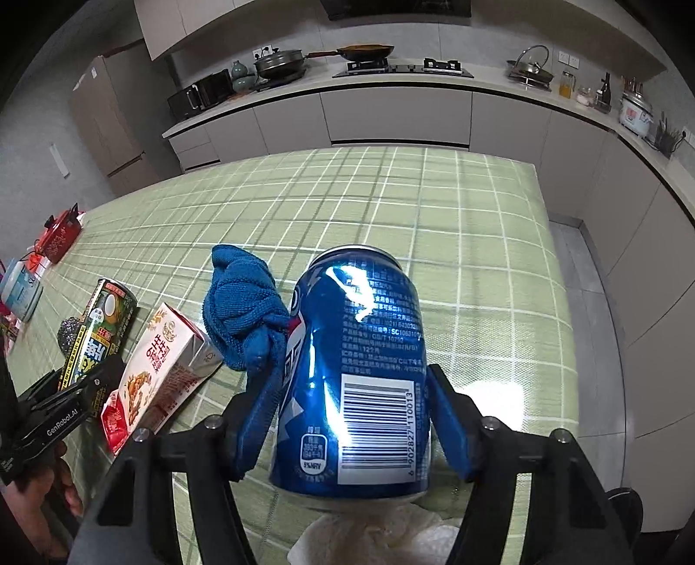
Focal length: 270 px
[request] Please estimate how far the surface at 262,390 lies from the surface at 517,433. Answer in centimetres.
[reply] 9.0
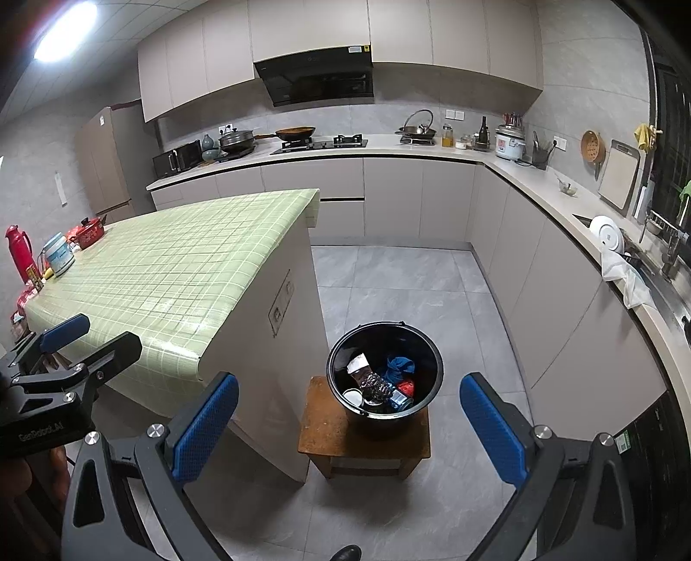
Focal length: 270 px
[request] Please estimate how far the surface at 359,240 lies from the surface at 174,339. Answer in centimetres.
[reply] 186.8
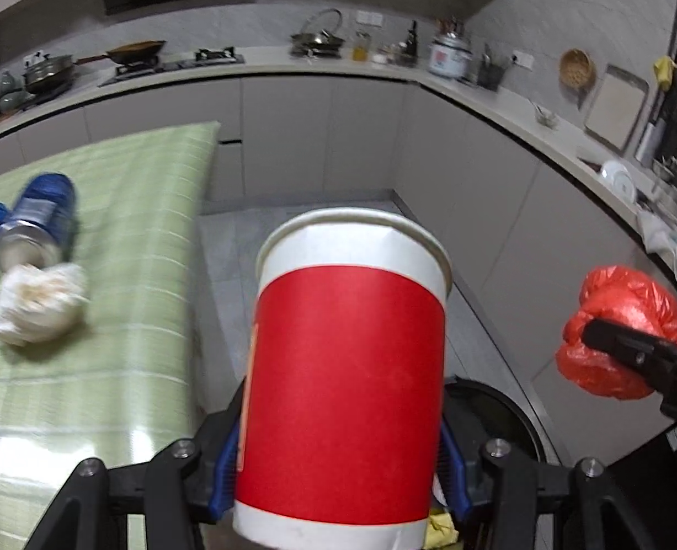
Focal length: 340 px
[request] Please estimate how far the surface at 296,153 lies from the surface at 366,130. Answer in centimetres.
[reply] 37.5
